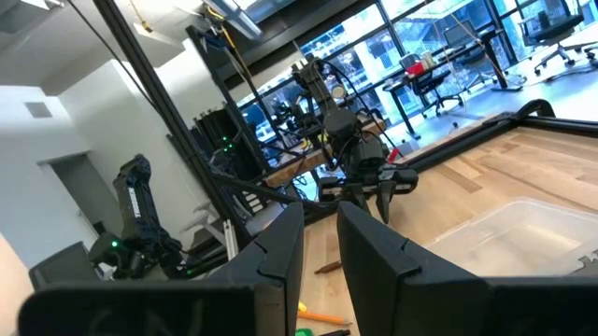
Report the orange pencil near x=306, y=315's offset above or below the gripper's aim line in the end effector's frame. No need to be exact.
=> down by 0.30 m
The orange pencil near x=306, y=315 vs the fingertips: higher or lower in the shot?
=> lower
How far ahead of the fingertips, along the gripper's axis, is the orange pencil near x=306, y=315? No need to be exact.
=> 0.24 m
